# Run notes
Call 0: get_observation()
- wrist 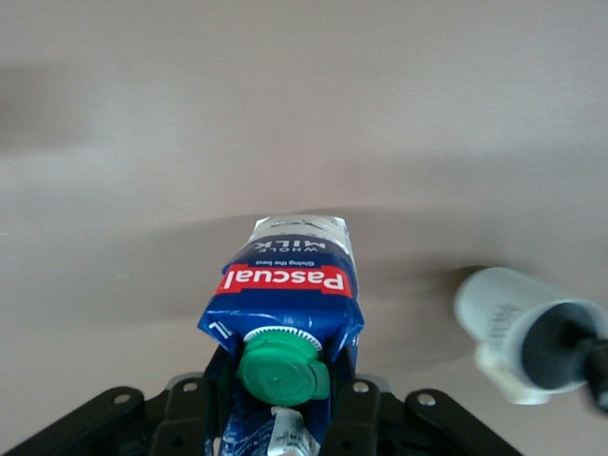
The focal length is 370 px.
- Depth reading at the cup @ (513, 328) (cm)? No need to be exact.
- 29 centimeters.
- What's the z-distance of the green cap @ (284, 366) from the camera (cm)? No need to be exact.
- 13 centimeters.
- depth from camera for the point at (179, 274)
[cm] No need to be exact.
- 38 centimeters.
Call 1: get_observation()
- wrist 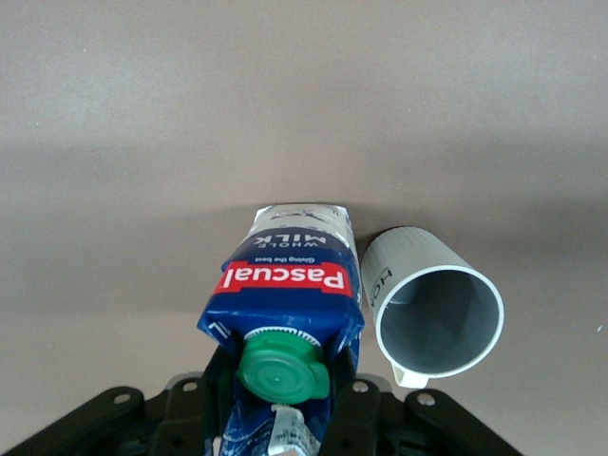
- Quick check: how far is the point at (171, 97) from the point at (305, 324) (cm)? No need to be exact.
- 23 centimeters.
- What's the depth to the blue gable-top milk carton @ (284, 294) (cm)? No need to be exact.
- 14 centimeters.
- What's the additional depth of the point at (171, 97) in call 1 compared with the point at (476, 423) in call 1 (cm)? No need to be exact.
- 19 centimeters.
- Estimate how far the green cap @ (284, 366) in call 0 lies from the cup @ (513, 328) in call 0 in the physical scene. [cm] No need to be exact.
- 23 centimeters.
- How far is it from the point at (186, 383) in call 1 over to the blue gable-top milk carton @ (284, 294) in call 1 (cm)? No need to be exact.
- 5 centimeters.
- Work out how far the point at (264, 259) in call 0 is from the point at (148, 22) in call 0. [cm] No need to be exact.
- 29 centimeters.
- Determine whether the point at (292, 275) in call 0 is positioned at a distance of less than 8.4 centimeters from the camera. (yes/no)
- No.
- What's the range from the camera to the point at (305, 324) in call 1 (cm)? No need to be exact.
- 13 centimeters.
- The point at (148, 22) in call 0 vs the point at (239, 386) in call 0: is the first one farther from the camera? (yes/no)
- Yes.
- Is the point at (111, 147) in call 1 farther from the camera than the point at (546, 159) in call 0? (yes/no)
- No.
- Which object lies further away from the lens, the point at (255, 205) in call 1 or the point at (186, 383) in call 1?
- The point at (255, 205) in call 1.
